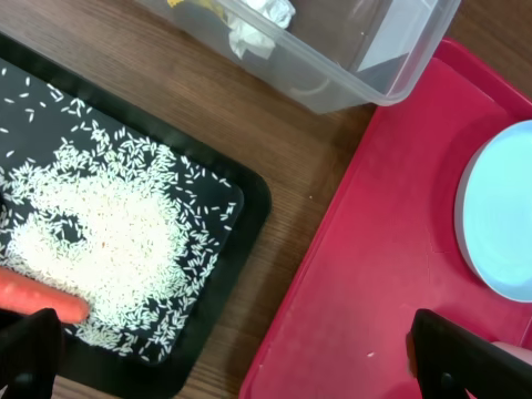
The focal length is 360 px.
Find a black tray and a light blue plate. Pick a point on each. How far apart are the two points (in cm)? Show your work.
Black tray: pixel (129, 378), depth ≈ 28.2 cm
Light blue plate: pixel (524, 192), depth ≈ 38.0 cm
Difference across the image ≈ 41.9 cm
Depth difference = 38.0 − 28.2 = 9.8 cm
Total distance = √(difference across the image² + depth difference²) = √(41.9² + 9.8²) = 43.0 cm
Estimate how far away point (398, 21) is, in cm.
28.3
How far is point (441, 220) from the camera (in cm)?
35.9
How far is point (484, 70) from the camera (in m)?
0.35
